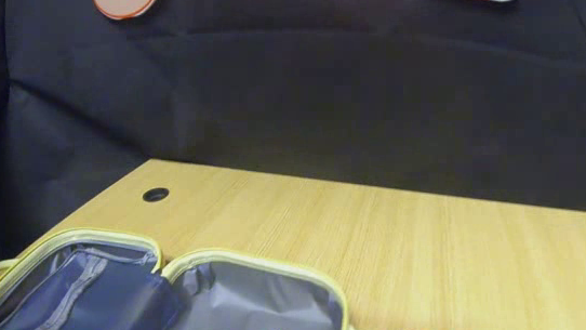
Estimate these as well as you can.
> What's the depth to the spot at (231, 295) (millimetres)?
378
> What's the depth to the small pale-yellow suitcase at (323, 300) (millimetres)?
336
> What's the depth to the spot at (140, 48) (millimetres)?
583
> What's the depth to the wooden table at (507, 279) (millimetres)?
380
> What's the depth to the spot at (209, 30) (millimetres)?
522
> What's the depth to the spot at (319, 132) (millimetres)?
573
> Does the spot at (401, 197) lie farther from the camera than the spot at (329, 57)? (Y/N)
Y
